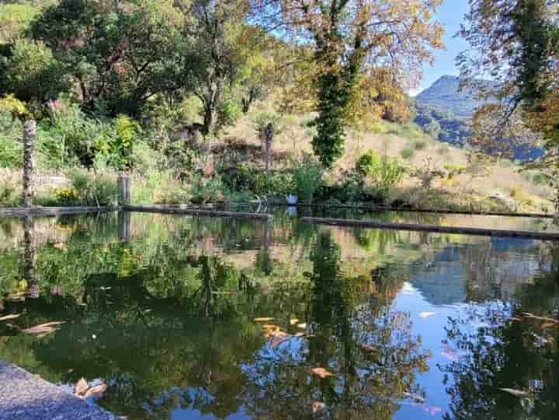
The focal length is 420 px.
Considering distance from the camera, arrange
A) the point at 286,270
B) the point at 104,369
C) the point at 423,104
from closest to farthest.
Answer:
the point at 104,369 < the point at 286,270 < the point at 423,104

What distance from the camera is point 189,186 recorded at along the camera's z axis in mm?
11422

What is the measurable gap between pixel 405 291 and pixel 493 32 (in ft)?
31.9

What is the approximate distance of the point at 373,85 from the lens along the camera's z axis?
13.8 metres

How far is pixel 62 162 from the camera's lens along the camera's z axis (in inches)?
401

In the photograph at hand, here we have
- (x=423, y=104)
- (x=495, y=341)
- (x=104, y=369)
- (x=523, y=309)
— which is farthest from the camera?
(x=423, y=104)

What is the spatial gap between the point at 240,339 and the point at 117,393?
648 mm

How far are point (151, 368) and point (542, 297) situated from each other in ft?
8.92

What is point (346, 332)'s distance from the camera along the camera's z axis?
6.95ft

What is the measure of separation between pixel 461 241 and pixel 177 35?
46.0 feet

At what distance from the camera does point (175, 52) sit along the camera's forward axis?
619 inches

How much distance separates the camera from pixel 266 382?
63.0 inches

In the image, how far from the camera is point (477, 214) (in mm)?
11547

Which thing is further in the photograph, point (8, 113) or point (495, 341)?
point (8, 113)

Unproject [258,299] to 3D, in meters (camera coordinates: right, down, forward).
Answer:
(-0.13, 0.57, 2.69)

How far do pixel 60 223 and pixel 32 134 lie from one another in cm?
211

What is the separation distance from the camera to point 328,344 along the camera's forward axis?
1.96m

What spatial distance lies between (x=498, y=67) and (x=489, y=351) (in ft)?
34.3

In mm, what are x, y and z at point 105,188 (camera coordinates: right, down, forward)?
(-3784, -466, 9094)

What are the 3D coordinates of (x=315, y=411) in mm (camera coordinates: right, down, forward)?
(121, 675, 1396)

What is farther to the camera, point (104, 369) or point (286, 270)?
point (286, 270)

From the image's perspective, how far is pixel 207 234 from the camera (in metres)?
5.75
